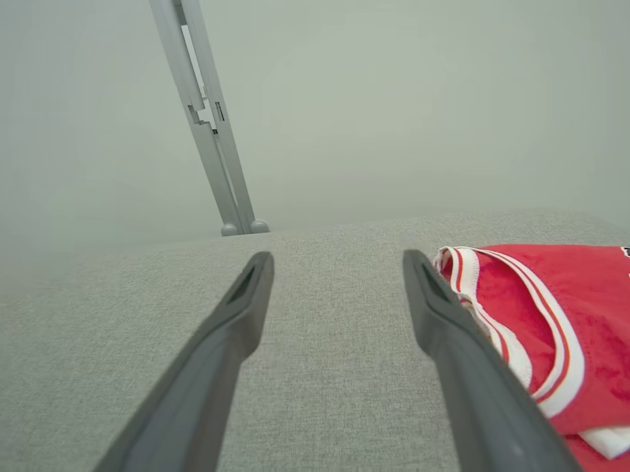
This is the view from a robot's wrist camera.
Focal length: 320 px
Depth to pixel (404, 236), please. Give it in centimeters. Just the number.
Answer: 38.4
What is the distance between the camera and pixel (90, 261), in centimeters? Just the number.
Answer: 43.3
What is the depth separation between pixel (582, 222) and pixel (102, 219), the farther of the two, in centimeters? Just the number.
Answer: 39.0
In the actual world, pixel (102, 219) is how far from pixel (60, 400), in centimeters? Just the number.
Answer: 63.6
